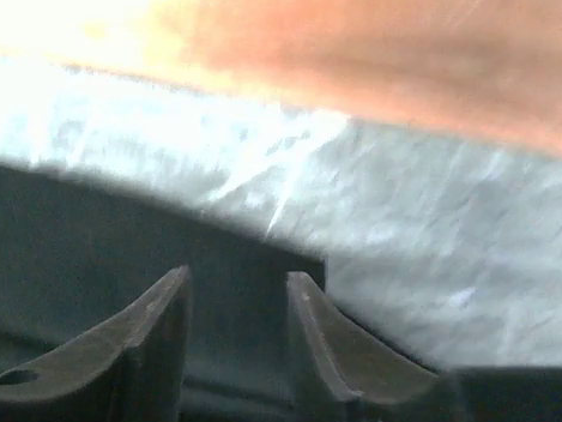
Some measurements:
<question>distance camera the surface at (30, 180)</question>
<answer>23.6cm.</answer>
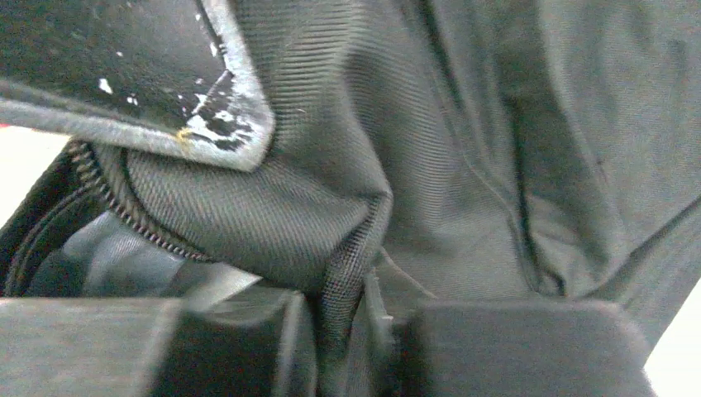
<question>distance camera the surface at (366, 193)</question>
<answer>9.4cm.</answer>
